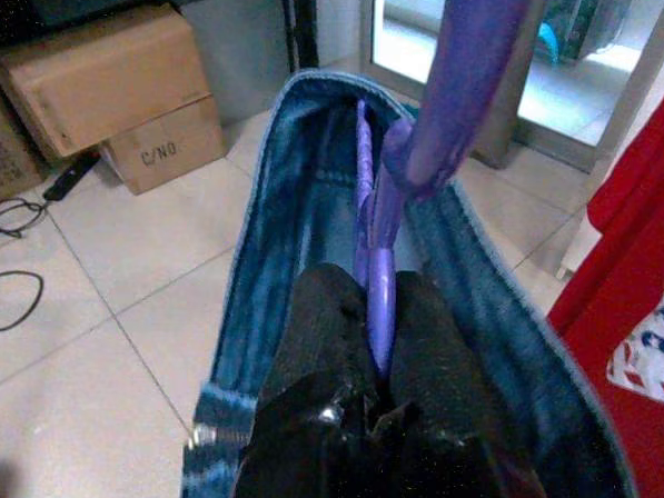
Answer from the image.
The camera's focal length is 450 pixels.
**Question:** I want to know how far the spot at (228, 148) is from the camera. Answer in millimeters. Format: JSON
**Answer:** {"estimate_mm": 1380}

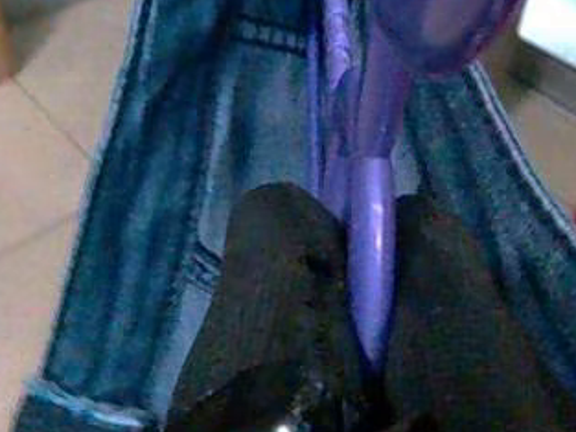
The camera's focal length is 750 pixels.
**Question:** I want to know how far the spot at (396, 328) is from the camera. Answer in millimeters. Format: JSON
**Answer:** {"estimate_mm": 71}

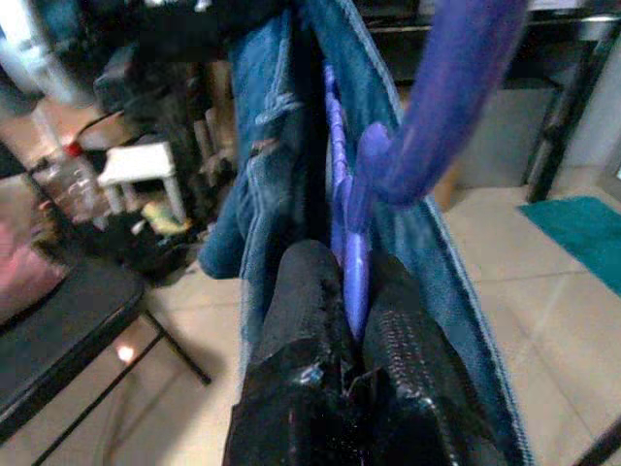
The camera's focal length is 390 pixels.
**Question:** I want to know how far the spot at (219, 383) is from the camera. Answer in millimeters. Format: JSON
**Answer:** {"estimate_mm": 950}

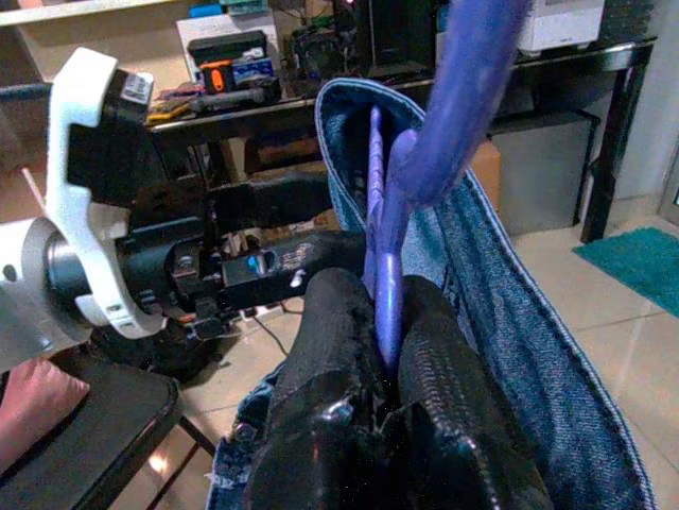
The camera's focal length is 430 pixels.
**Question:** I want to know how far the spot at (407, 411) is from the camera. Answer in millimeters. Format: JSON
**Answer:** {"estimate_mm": 61}

